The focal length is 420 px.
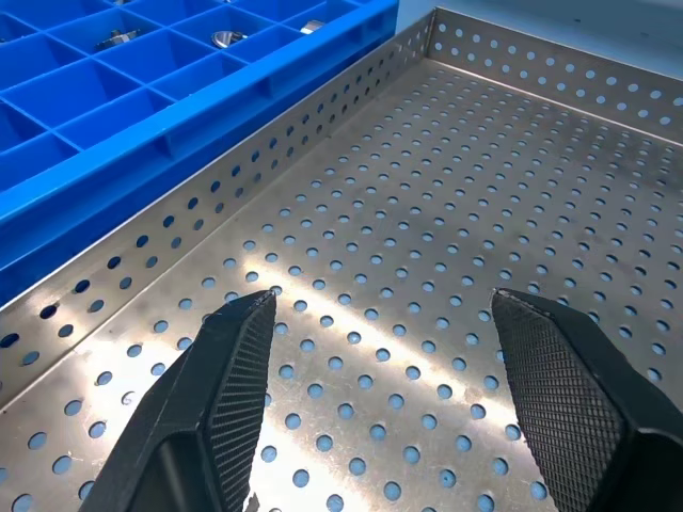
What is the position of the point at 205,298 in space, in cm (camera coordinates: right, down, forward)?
(-6.5, 2.1, 21.4)

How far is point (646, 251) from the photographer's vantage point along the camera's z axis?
0.829 ft

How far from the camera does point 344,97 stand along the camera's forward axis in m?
0.299

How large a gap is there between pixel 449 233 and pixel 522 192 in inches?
2.70

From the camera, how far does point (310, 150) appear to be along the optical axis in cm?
29.3

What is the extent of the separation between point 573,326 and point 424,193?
20.6 centimetres

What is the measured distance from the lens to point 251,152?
237mm

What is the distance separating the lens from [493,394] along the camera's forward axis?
0.623 feet

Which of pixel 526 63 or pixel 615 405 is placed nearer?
pixel 615 405

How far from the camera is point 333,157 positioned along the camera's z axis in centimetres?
29.2

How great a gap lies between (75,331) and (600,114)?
1.320 ft

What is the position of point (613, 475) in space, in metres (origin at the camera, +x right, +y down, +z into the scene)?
(0.041, 0.032, 0.060)

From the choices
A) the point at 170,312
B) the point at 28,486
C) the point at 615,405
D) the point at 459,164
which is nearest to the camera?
the point at 615,405

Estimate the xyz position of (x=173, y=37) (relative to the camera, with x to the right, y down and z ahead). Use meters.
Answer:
(-0.116, -0.158, 0.302)

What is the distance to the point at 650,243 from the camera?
25.6cm

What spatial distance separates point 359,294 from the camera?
22.0cm

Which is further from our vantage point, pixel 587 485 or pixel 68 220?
pixel 68 220

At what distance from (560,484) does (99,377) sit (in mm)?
184

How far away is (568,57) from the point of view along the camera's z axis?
1.083 ft

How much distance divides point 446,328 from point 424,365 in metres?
0.025

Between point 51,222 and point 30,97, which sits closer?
point 51,222

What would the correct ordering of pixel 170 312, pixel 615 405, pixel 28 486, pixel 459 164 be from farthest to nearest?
1. pixel 459 164
2. pixel 170 312
3. pixel 28 486
4. pixel 615 405

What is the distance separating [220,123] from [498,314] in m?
0.188
